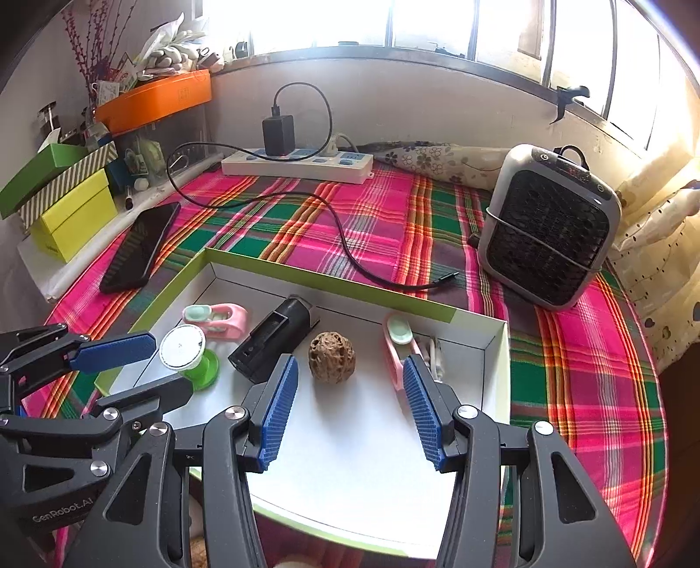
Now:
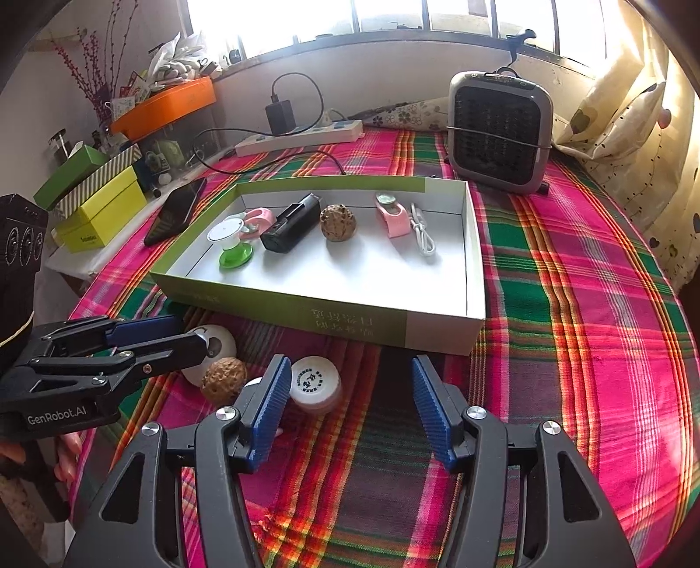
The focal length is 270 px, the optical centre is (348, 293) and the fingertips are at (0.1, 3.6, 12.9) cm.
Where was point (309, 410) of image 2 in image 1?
out of view
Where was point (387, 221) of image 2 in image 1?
[396, 369]
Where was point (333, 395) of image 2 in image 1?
out of view
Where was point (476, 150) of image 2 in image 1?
[516, 254]
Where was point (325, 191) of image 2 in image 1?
[319, 292]
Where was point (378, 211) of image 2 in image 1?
[385, 341]
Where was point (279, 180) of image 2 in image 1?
[260, 256]
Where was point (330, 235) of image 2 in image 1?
[320, 380]
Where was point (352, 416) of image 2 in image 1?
out of view
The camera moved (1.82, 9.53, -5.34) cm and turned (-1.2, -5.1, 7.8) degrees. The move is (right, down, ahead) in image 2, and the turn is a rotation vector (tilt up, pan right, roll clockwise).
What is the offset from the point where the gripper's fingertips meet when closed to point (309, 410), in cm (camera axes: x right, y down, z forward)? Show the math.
Same point in image 1: out of view, so can't triangulate
Depth by eye: about 12.0 cm
Right of the camera: about -1.8 cm
Down from the camera: about 5.6 cm
From the fingertips = (right, down, depth) - fingertips = (-1.8, 5.6, 12.0) - (0.1, 3.6, 12.9) = (-1.9, 2.0, -0.9) cm
Between the fingers? maybe
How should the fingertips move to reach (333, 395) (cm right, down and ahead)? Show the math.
Same point in image 1: out of view, so can't triangulate
Depth by eye: about 12.0 cm
Right of the camera: about -0.7 cm
Down from the camera: about 4.8 cm
From the fingertips = (right, down, depth) - fingertips = (-0.7, 4.8, 12.0) - (0.1, 3.6, 12.9) = (-0.8, 1.2, -0.9) cm
Between the fingers? yes
